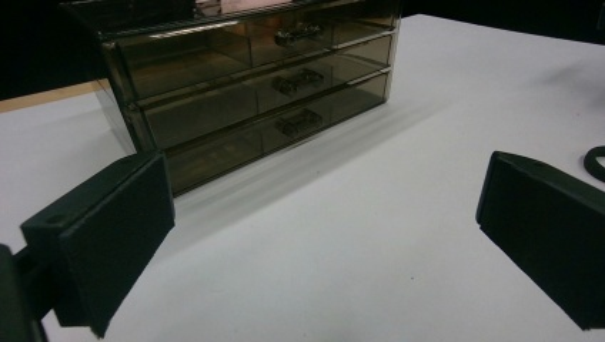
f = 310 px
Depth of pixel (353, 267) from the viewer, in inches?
Roughly 6.4 inches.
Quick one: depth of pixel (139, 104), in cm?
Roughly 16.5 centimeters.
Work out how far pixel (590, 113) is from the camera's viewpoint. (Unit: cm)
Roughly 29.4 centimeters.
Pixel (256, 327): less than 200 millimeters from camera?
Yep.
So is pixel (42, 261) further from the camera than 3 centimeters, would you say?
Yep.
